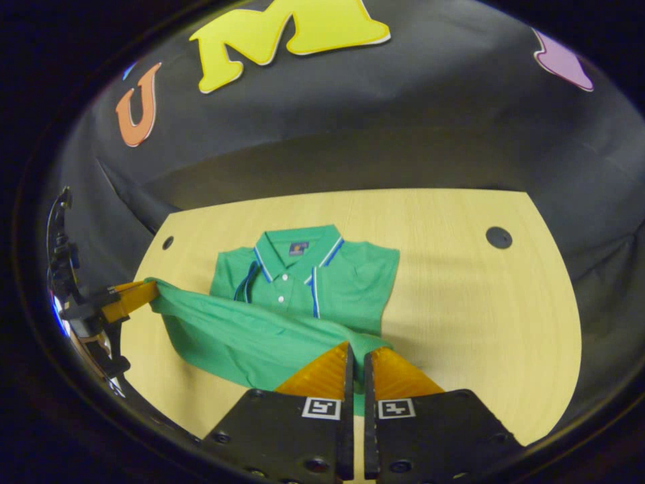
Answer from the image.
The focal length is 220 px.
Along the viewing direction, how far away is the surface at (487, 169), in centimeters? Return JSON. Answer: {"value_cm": 31}
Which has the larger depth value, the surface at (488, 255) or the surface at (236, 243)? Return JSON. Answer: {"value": "surface at (236, 243)"}
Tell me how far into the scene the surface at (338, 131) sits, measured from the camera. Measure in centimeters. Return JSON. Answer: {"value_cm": 32}
